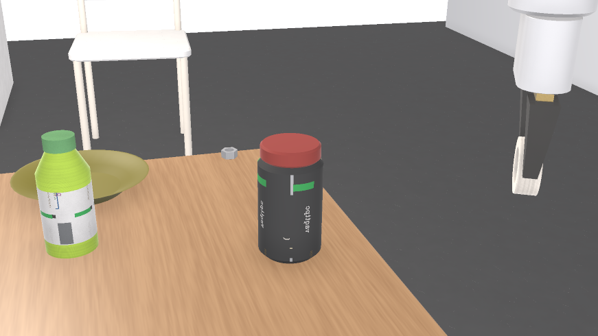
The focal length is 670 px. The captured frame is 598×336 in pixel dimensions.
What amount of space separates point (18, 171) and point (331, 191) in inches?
66.49

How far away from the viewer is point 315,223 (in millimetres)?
640

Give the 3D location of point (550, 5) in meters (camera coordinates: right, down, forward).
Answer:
(0.188, -0.121, 0.500)

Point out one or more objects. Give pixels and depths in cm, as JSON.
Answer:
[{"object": "jar", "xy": [290, 197], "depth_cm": 61.6}, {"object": "bottle", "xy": [65, 197], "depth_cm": 62.9}, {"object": "nut", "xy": [229, 153], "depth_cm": 89.6}]

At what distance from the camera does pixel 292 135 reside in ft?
2.122

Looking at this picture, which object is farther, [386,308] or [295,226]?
[295,226]

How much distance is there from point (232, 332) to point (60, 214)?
0.700 feet

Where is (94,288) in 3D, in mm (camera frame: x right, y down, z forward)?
(-186, 109, 604)

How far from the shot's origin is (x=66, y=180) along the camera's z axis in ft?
2.043

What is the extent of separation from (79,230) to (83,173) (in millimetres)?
58

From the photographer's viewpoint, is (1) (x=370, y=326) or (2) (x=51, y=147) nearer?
(1) (x=370, y=326)

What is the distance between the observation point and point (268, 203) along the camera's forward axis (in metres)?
0.626

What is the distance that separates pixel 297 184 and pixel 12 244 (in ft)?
0.996

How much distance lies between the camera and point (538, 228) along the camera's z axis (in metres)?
2.179

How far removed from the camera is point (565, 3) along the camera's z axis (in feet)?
1.630

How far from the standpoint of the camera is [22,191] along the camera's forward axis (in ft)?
2.463

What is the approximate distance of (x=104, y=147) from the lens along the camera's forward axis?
2806 mm

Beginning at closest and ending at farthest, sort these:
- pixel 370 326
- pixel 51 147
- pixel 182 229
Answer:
pixel 370 326
pixel 51 147
pixel 182 229
